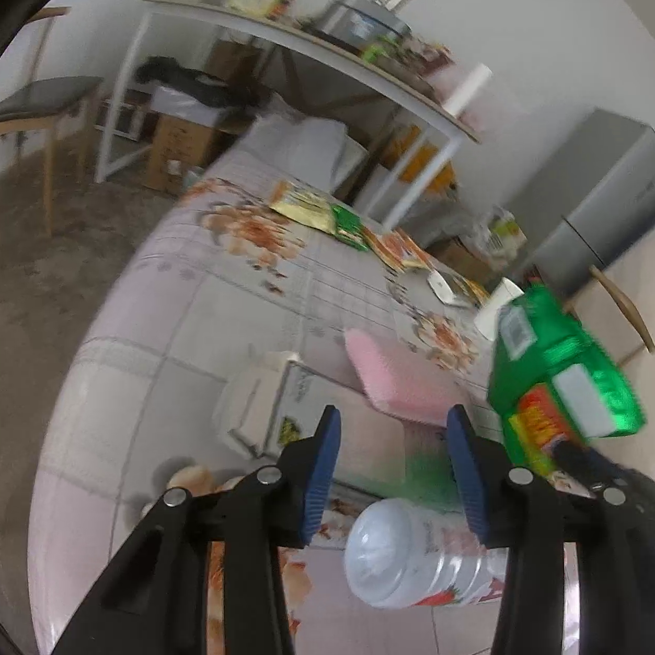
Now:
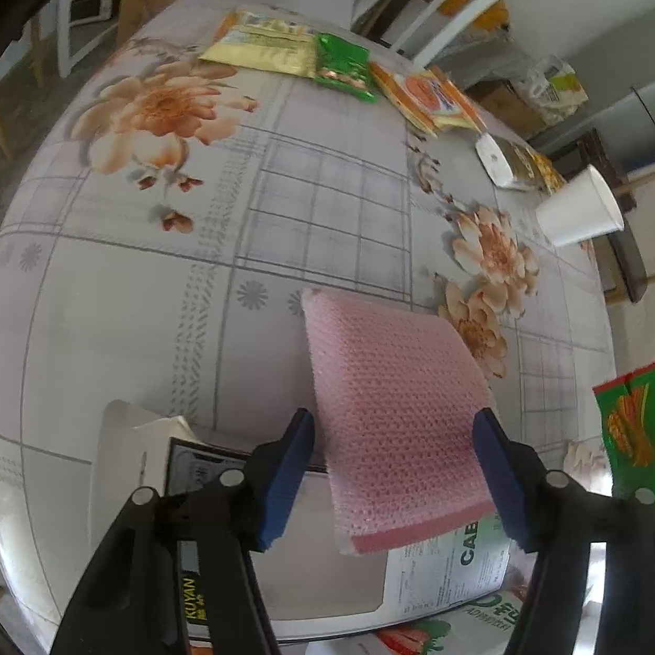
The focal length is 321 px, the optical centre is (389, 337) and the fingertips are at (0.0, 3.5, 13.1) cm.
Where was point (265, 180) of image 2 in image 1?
[315, 283]
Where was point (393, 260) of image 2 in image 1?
[386, 332]
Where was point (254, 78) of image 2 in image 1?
[300, 228]
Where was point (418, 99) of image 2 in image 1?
[391, 249]
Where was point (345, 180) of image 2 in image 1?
[356, 292]
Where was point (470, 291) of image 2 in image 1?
[431, 355]
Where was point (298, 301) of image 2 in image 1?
[340, 338]
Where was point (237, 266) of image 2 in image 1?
[308, 318]
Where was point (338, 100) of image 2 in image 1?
[346, 249]
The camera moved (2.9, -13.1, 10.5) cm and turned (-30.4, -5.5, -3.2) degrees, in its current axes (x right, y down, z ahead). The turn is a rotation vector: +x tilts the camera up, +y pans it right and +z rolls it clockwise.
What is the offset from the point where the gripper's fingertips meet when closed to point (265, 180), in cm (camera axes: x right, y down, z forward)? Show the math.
In image 1: (315, 283)
Lens distortion: too large to triangulate
Depth by eye: about 15.2 cm
Right of the camera: about -6.8 cm
Down from the camera: about -8.6 cm
Offset = (right, down, depth) - fingertips = (-6.8, -8.6, 15.2) - (0.0, 3.5, 13.1) = (-6.8, -12.1, 2.1) cm
Between the fingers? no
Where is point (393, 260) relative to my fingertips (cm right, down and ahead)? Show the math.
In image 1: (386, 332)
Lens distortion: small
With the camera's turn undone = (386, 332) rotated by (30.4, 5.5, 3.2) degrees = (426, 142)
Parallax in y = 142 - 260 = -118 px
Pixels from centre = 142 - 337 = -195 px
Depth = (focal length * move down - pixels from centre * move ahead) / parallax = (321 * (-13.1) - (-195) * 10.5) / (-118) = (-4205.1 - (-2047.5)) / (-118) = -2157.6 / (-118) = 18.3 cm
Right of the camera = (x - centre x) * depth / focal length = (393 - 389) * 18.3 / 321 = 0.2 cm
Down from the camera = (y - centre y) * depth / focal length = (260 - 337) * 18.3 / 321 = -4.4 cm
Offset = (right, down, depth) - fingertips = (0.2, -4.4, 18.3) - (0.0, 3.5, 13.1) = (0.2, -7.9, 5.2) cm
Between the fingers? no
